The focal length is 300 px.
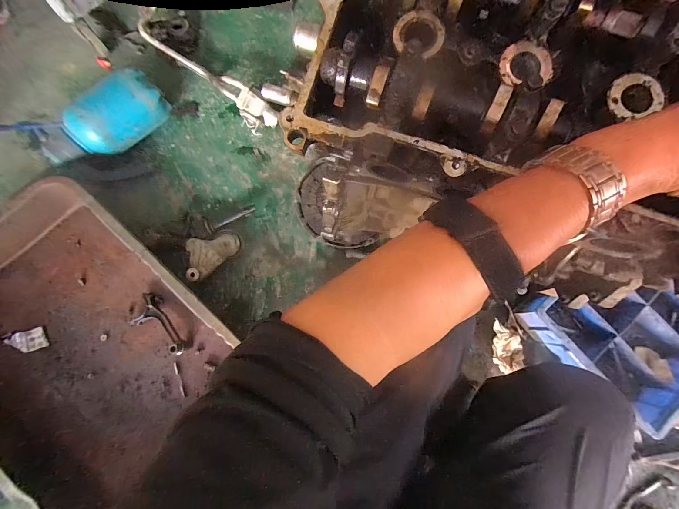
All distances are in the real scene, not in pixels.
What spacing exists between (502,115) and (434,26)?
96 millimetres

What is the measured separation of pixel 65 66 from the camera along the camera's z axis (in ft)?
2.663

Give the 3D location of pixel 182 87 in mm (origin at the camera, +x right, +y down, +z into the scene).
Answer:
(-427, -453, 818)

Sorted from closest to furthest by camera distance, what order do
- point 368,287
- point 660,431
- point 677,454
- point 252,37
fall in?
point 368,287
point 660,431
point 677,454
point 252,37

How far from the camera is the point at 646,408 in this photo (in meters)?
0.607

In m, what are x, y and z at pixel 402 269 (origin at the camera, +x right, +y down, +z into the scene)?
(0.034, 0.008, 0.163)

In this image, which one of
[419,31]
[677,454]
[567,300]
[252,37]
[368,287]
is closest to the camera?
[368,287]

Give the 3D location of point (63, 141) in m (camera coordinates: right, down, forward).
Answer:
(-0.634, -0.261, 0.692)

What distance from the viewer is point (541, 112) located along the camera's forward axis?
21.2 cm

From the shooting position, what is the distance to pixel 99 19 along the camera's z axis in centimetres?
78.2

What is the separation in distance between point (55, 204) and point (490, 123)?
0.920 metres

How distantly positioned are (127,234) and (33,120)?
0.479 metres

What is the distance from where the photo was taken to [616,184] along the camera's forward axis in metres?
0.154

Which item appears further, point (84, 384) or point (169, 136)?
point (169, 136)

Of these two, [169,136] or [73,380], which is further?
[169,136]

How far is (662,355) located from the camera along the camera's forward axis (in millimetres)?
668

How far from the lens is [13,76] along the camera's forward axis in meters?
0.814

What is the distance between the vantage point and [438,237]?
0.544 ft

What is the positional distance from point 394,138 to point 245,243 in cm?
55.8

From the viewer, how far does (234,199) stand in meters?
0.762

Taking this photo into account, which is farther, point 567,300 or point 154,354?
point 154,354

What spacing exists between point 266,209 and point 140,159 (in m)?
0.352

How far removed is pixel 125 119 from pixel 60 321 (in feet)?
1.601
